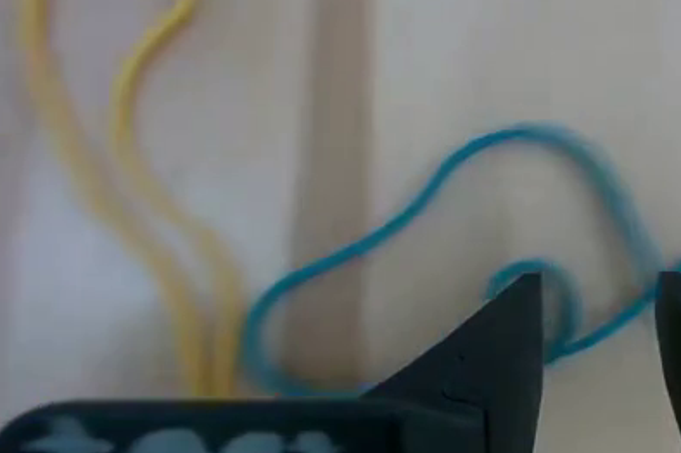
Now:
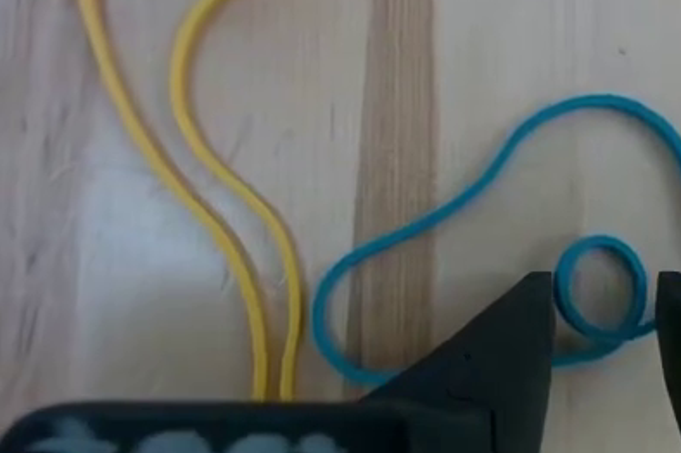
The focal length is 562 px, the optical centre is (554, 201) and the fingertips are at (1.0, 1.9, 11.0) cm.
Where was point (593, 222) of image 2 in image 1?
[521, 242]
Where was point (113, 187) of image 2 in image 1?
[54, 213]
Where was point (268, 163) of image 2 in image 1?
[208, 192]
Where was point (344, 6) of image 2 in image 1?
[283, 47]
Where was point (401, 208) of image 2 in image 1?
[337, 233]
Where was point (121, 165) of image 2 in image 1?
[59, 193]
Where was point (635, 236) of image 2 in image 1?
[562, 254]
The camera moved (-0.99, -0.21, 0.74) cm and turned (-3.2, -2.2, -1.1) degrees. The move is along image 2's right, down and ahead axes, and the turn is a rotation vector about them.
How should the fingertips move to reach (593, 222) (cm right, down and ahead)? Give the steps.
Same point in image 1: (521, 242)
Lens distortion: small
With the camera's turn undone = (521, 242) rotated by (3.2, 2.2, 1.1) degrees = (542, 210)
Disparity in x = 542 - 593 = -51 px
Pixels from centre = 542 - 554 = -12 px
Depth = (focal length · move right - pixels from centre · move ahead) / disparity = (562 · (-0.99) - (-12) · 0.74) / (-51) = (-556.38 - (-8.88)) / (-51) = -547.5 / (-51) = 10.7 cm
Right of the camera = (x - centre x) · depth / focal length = (593 - 554) · 10.7 / 562 = 0.7 cm
Down from the camera = (y - centre y) · depth / focal length = (222 - 201) · 10.7 / 562 = 0.4 cm
Offset = (right, down, depth) - fingertips = (0.7, 0.4, 10.7) - (1.0, 1.9, 11.0) = (-0.3, -1.5, -0.3) cm
Would the fingertips close on that exact spot? maybe
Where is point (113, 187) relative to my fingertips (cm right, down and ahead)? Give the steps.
Same point in image 1: (54, 213)
Lens distortion: small
With the camera's turn undone = (54, 213) rotated by (3.2, 2.2, 1.1) degrees = (91, 173)
Disparity in x = 91 - 113 = -22 px
Pixels from centre = 91 - 554 = -463 px
Depth = (focal length · move right - pixels from centre · move ahead) / disparity = (562 · (-0.99) - (-463) · 0.74) / (-22) = (-556.38 - (-342.62)) / (-22) = -213.76 / (-22) = 9.7 cm
Right of the camera = (x - centre x) · depth / focal length = (113 - 554) · 9.7 / 562 = -7.6 cm
Down from the camera = (y - centre y) · depth / focal length = (187 - 201) · 9.7 / 562 = -0.2 cm
Offset = (right, down, depth) - fingertips = (-7.6, -0.2, 9.7) - (1.0, 1.9, 11.0) = (-8.6, -2.1, -1.3) cm
Would the fingertips close on that exact spot? no
